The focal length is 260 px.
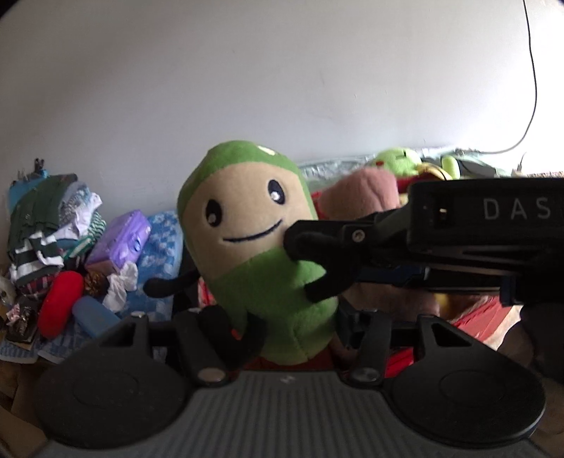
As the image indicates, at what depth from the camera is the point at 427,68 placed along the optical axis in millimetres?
525

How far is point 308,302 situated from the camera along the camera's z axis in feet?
0.424

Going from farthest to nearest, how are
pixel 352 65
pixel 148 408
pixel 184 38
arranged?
1. pixel 352 65
2. pixel 184 38
3. pixel 148 408

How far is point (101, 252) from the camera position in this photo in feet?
1.316

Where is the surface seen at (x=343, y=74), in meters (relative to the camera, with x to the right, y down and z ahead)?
(0.125, -0.380, 0.531)

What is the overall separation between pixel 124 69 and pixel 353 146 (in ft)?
2.027

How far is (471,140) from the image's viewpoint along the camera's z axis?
2.148ft

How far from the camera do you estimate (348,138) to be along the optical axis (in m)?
0.631

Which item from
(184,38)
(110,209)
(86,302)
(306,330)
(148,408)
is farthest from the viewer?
(110,209)

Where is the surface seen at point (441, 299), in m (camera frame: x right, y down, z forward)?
(0.107, 0.046, 0.160)

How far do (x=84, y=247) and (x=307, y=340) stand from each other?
0.571 m

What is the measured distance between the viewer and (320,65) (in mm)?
514

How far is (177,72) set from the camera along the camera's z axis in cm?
47.8

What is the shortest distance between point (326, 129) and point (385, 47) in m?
0.274

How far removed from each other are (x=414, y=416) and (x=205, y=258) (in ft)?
0.385

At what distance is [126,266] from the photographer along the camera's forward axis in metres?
0.413

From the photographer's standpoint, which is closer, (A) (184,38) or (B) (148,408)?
(B) (148,408)

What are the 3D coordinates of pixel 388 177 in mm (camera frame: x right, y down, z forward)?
(83, -48, 210)

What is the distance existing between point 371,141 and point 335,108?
136 mm

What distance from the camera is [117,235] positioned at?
17.00 inches

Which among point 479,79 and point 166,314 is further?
point 479,79

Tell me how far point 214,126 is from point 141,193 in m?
0.283

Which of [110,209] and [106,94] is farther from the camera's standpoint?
[110,209]
